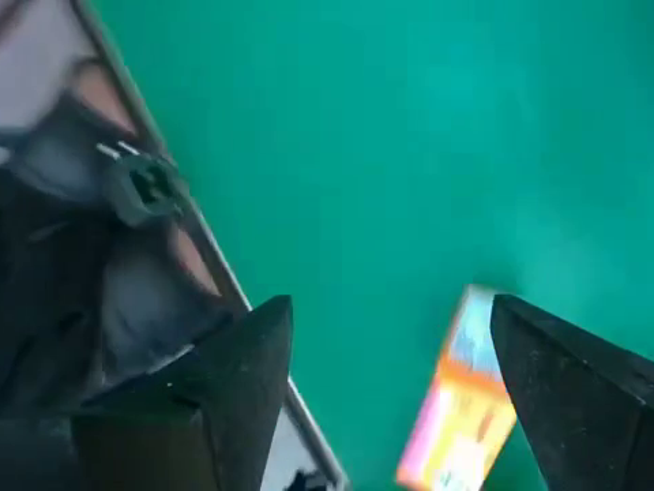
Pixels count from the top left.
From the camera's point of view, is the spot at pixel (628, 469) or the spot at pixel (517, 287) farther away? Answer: spot at pixel (517, 287)
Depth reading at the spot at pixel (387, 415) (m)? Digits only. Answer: 0.372
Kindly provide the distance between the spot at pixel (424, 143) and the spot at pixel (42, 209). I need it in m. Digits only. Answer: 0.359
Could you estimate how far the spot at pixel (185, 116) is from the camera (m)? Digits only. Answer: 0.388
